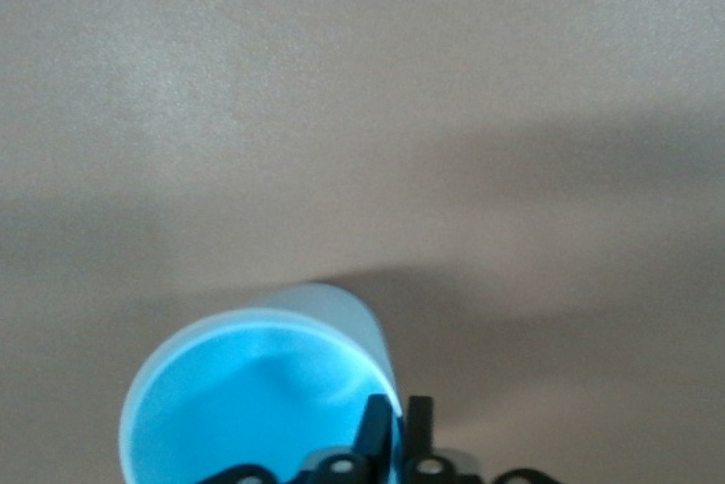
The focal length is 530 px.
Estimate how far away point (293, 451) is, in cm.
19.8
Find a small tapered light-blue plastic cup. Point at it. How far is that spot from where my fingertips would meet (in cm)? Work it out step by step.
Where the fingertips would meet: at (399, 446), depth ≈ 16.4 cm
Small tapered light-blue plastic cup: at (251, 406), depth ≈ 19.8 cm
Forward = object depth − fingertip depth = 19.8 − 16.4 = 3.4 cm
Right of the fingertips ≈ -5.7 cm
Down from the fingertips ≈ -0.2 cm
Distance = √(forward² + right² + down²) = √(3.4² + (-5.7)² + (-0.2)²) = 6.6 cm
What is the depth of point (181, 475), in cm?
15.6
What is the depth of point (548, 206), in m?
0.215
